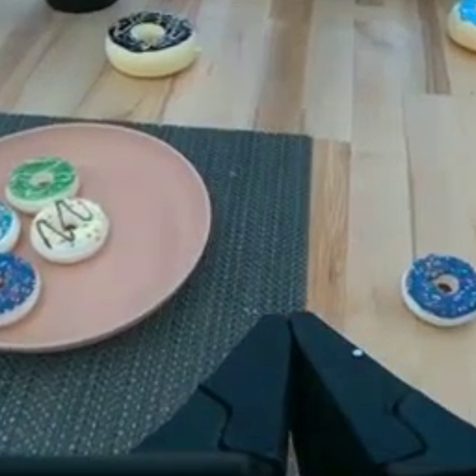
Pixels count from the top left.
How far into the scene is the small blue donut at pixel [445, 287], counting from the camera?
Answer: About 0.370 metres.
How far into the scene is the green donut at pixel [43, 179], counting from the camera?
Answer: About 0.417 metres.
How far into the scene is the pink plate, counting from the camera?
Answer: About 0.370 metres.
